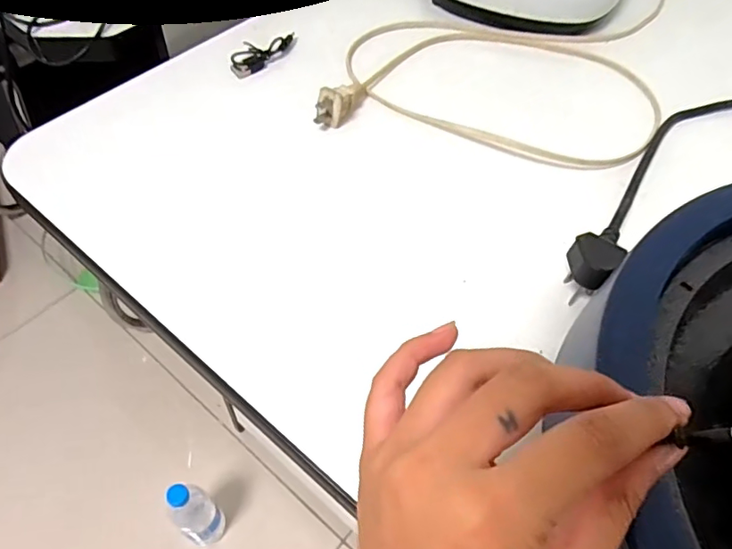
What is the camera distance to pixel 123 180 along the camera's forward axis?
36.1cm

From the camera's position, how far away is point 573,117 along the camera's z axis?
438mm

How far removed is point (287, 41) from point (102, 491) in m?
0.936

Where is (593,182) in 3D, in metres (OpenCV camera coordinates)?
(0.157, -0.064, 0.376)

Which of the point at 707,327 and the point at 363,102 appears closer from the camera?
the point at 707,327

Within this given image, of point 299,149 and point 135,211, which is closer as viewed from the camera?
point 135,211

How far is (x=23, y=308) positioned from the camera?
1.383 metres

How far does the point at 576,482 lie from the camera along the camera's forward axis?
0.139m

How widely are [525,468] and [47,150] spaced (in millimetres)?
378

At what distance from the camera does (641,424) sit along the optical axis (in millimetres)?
151

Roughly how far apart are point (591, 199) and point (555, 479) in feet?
0.886

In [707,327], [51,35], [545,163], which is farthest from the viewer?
[51,35]

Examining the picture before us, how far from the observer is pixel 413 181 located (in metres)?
0.392

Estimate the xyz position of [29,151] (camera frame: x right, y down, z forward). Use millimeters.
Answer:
(-238, -87, 366)

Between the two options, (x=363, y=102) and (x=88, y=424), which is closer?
(x=363, y=102)

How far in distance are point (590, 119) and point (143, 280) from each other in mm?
358

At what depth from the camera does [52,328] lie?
3.675 feet

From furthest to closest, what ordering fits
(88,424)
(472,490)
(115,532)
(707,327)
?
1. (88,424)
2. (115,532)
3. (707,327)
4. (472,490)

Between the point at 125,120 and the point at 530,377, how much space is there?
1.163ft

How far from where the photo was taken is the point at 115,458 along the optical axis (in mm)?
1060

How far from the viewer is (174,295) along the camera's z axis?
31.3 centimetres

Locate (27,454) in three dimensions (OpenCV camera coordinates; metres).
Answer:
(-0.643, 0.340, 0.983)

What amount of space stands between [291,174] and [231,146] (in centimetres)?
5.0
